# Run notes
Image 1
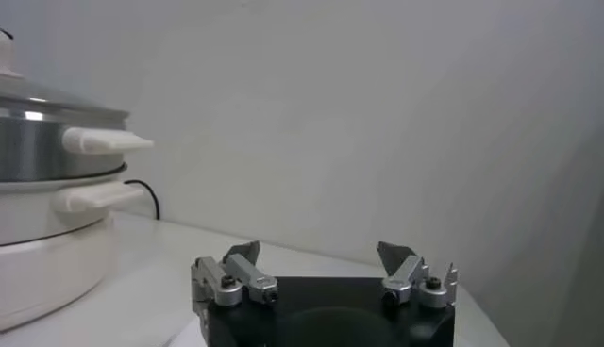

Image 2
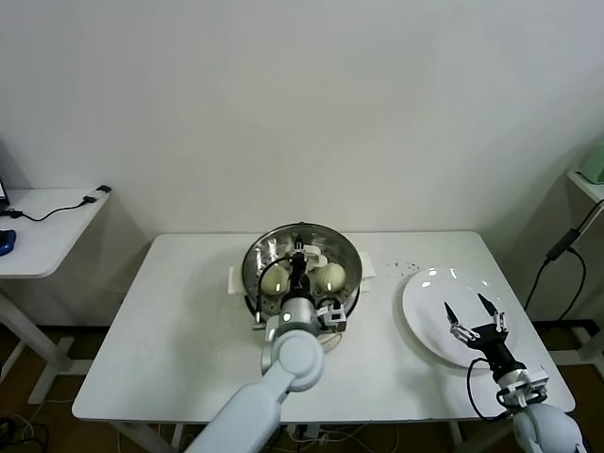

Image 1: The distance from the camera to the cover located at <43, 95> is 263 millimeters.
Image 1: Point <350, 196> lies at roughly 588 millimeters from the camera.
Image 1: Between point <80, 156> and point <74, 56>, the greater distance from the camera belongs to point <74, 56>.
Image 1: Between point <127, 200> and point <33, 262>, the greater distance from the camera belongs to point <127, 200>.
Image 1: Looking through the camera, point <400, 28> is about 547 millimeters away.
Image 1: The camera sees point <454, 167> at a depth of 549 millimeters.
